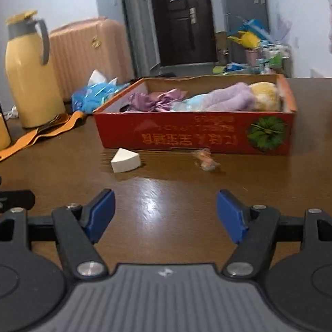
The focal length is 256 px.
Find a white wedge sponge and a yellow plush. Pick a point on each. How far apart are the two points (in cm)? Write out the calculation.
White wedge sponge: pixel (125, 160), depth ≈ 37.2 cm
Yellow plush: pixel (266, 94), depth ≈ 43.5 cm
Difference in the image plane ≈ 26.8 cm
Depth difference = 43.5 - 37.2 = 6.3 cm
Straight-line distance = √(difference in the image plane² + depth difference²) = √(26.8² + 6.3²) = 27.5 cm
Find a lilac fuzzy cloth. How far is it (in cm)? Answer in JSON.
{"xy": [229, 98], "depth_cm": 45.0}
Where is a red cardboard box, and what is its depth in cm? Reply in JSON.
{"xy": [196, 135], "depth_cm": 38.3}
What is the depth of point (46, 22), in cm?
276.9
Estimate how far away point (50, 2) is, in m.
2.645
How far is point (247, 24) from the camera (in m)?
2.481
